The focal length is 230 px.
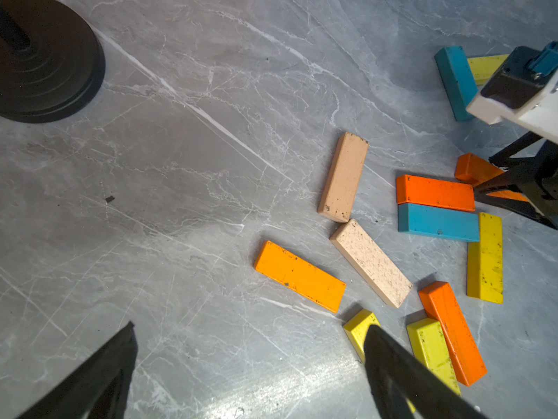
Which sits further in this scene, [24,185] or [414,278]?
[414,278]

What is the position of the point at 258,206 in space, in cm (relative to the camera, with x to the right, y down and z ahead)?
(-2.1, -0.3, 23.4)

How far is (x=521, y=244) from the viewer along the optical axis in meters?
0.319

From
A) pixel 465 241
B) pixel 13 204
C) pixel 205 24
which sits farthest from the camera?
pixel 465 241

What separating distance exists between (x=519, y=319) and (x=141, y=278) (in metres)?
0.410

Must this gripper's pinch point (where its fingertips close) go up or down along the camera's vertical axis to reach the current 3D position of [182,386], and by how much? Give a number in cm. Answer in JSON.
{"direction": "down", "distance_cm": 9.0}

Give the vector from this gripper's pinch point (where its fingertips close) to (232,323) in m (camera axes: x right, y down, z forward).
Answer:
(-0.032, 0.048, 0.114)

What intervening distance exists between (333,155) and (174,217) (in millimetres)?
178

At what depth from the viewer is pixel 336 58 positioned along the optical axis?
0.290 m

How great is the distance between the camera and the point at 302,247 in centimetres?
24.0

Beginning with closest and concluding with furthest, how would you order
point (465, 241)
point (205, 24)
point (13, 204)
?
1. point (13, 204)
2. point (205, 24)
3. point (465, 241)

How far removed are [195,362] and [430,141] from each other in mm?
344

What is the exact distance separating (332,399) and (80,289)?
0.793ft

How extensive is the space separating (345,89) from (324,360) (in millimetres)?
275

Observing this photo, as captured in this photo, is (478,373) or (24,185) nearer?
(24,185)

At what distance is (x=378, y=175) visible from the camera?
0.279 meters

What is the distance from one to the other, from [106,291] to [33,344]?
6.1 centimetres

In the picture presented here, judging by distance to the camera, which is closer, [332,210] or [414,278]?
[332,210]

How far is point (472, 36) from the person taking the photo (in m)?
0.361

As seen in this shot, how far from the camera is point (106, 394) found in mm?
73

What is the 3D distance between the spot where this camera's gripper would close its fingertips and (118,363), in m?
0.048

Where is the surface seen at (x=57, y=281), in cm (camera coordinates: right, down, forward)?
(-18.3, 5.6, 17.5)

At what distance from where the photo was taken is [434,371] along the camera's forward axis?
244 mm

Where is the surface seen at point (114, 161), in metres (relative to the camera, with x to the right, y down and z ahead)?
(-0.153, -0.042, 0.201)

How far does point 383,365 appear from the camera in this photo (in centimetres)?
9.0

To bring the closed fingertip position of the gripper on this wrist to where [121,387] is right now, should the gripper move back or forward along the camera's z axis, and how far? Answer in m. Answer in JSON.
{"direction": "back", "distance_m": 0.018}

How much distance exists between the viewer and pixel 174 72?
23.0cm
